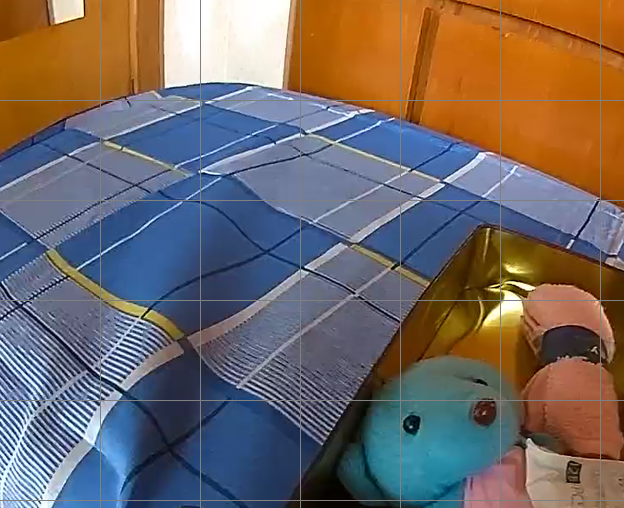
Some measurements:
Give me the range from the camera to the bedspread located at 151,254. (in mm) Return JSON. {"estimate_mm": 346}
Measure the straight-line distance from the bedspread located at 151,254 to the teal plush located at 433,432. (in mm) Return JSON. {"estimate_mm": 240}
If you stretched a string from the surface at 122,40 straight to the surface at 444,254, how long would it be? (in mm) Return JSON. {"estimate_mm": 1632}
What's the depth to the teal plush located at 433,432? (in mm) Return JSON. {"estimate_mm": 174}
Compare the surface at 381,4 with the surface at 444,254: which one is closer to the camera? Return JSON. {"estimate": "surface at 444,254"}
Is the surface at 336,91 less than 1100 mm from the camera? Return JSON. {"estimate": true}
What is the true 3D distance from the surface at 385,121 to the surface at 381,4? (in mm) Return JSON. {"estimate_mm": 173}
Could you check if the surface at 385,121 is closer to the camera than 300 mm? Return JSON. {"estimate": false}
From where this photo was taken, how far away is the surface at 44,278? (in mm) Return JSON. {"estimate_mm": 332}
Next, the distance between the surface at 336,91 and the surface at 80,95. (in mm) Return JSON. {"estimate_mm": 1213}
